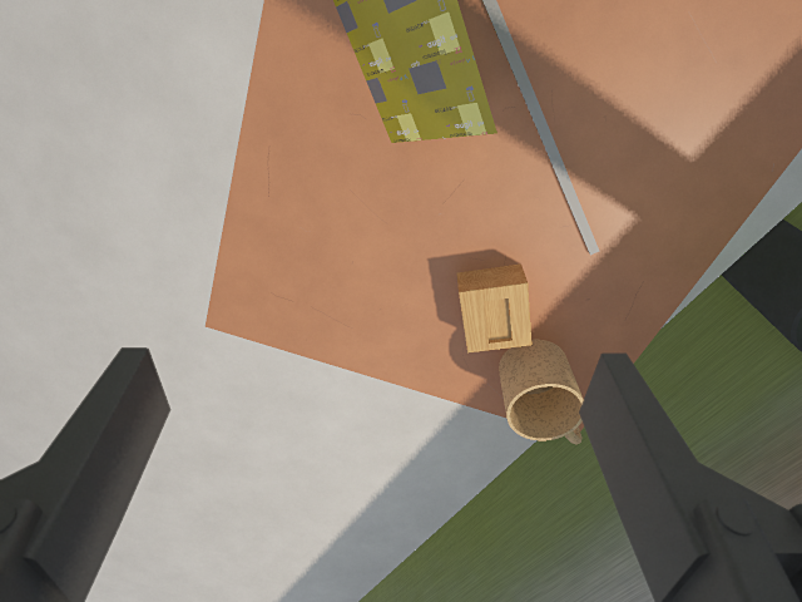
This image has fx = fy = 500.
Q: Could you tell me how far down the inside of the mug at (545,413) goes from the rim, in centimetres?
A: 6.5
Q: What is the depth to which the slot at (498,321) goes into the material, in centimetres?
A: 0.5
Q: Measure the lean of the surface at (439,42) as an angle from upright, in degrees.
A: 41
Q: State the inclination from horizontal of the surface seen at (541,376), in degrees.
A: 90
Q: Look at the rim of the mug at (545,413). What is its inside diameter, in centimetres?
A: 6.9
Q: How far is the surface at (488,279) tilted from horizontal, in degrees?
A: 90
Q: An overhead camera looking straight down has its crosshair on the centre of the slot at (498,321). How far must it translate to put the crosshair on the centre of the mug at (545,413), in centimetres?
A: 9.7
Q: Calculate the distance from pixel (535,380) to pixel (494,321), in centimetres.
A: 6.8
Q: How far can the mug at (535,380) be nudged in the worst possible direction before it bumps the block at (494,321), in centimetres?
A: 2.1
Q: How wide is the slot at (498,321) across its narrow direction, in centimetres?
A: 2.3
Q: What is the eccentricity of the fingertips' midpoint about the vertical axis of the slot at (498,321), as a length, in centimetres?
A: 21.7
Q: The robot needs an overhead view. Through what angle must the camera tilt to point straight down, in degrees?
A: 32
